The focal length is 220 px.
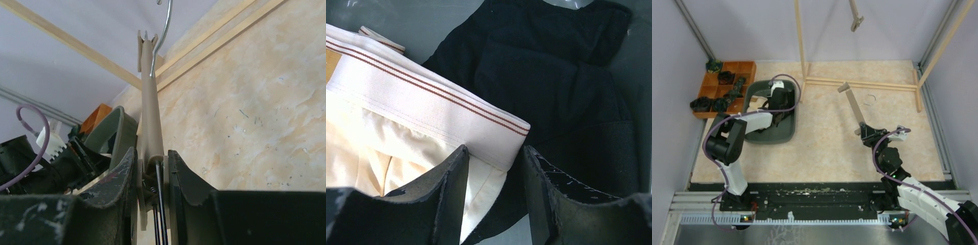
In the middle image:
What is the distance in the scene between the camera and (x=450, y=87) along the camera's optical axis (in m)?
0.150

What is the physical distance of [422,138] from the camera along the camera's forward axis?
0.147 m

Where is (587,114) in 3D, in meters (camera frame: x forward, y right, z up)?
(0.128, 0.058, 0.005)

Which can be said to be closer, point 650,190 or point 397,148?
point 650,190

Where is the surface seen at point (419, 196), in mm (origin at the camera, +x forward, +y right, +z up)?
(70, -22, -23)

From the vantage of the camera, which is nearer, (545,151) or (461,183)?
(461,183)

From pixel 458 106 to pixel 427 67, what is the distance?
0.047 meters

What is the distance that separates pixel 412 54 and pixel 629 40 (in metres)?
0.160

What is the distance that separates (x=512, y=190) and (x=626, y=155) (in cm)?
7.7

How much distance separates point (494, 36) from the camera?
0.484ft

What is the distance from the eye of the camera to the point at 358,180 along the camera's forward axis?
150 mm

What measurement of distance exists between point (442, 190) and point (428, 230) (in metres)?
0.019

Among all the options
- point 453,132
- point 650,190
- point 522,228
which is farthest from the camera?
point 522,228

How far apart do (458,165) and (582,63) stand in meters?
0.097

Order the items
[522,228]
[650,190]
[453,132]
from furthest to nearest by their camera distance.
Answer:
[522,228] → [453,132] → [650,190]

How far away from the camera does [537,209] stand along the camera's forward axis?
8.7 centimetres

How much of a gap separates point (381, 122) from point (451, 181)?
0.266 ft

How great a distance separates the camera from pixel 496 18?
161mm

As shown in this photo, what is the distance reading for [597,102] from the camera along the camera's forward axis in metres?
0.125

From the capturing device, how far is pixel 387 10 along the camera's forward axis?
19.3cm

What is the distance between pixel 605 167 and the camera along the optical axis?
0.115 metres

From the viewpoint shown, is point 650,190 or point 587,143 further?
point 587,143

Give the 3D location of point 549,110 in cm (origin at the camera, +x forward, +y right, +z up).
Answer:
(14.1, 3.9, 0.7)
